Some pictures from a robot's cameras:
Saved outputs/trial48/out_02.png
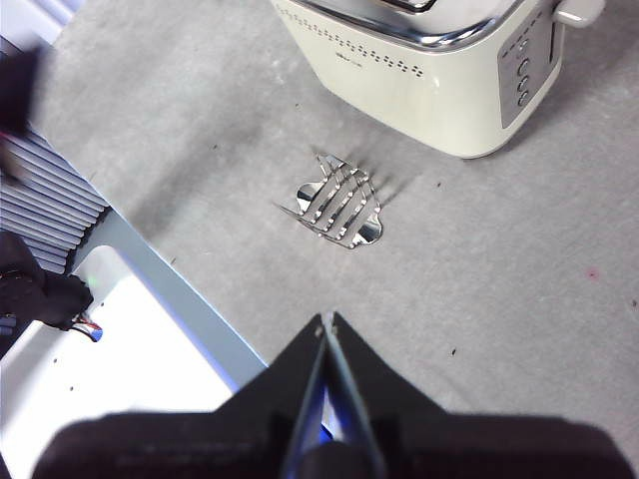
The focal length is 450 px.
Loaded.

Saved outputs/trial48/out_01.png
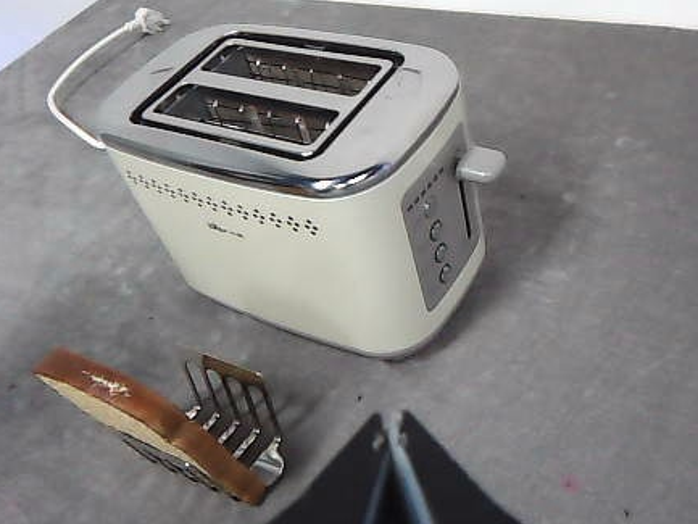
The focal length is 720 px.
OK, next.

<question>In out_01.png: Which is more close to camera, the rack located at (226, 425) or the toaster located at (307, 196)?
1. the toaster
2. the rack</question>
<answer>1.</answer>
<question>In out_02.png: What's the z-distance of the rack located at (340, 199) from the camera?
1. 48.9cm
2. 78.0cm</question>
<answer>1.</answer>
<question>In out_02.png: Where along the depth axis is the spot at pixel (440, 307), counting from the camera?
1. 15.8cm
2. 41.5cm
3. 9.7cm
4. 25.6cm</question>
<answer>2.</answer>
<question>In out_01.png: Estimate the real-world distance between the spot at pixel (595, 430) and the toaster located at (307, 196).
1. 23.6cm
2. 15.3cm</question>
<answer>1.</answer>
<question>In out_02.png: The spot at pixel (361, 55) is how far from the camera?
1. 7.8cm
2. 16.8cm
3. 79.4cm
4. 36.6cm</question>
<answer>4.</answer>
